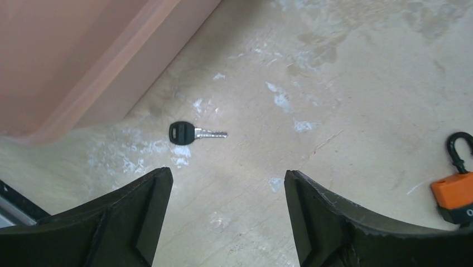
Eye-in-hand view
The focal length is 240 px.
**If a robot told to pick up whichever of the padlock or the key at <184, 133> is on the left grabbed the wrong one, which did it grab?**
The padlock

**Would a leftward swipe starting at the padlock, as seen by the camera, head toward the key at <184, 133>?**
Yes

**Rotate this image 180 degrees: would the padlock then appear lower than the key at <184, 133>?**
No

